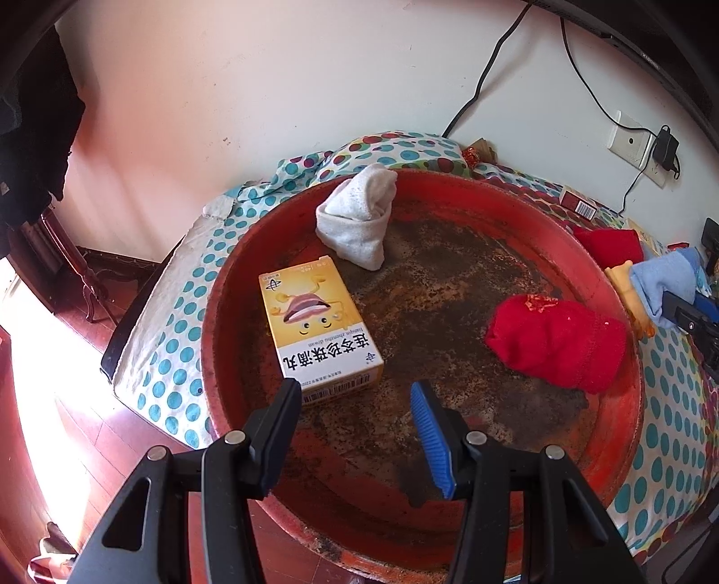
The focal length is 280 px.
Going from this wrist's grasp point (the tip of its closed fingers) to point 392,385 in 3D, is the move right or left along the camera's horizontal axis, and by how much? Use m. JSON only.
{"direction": "right", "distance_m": 0.023}

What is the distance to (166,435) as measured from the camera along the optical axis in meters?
0.267

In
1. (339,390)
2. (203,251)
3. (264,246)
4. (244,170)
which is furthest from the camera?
(244,170)

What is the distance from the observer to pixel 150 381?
304 millimetres

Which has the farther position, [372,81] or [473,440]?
[372,81]

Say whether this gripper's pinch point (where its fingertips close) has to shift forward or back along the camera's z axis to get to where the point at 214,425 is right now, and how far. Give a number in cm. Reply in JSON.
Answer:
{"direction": "back", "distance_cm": 2.2}

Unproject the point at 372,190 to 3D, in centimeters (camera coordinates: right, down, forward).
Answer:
(1.1, -7.5, 16.0)

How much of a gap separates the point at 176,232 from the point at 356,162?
756 mm

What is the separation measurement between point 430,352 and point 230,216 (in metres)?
0.512

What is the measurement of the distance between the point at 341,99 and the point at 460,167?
0.239 metres

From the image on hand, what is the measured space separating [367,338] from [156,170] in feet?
2.691

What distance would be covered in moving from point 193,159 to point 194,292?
386mm

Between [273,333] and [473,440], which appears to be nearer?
[473,440]

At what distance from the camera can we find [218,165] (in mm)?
523

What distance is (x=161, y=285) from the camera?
0.408m

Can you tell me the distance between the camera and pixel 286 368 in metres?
0.134

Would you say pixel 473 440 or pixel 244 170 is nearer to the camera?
pixel 473 440

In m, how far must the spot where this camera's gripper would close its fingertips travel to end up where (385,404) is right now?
0.036

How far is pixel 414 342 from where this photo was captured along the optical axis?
0.180 meters

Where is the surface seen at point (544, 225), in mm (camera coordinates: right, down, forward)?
(193, -87, 223)

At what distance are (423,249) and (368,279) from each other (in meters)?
0.061

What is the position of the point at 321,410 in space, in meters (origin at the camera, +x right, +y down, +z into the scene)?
(-0.019, 0.058, 0.152)

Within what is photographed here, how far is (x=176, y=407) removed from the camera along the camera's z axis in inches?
11.24

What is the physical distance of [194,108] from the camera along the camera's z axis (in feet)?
1.325

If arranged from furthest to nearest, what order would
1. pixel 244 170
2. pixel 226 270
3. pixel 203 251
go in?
pixel 244 170
pixel 203 251
pixel 226 270

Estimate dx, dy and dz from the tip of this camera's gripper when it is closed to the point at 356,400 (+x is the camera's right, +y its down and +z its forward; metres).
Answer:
(0.001, 0.018, 0.026)

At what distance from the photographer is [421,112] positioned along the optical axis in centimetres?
35.4
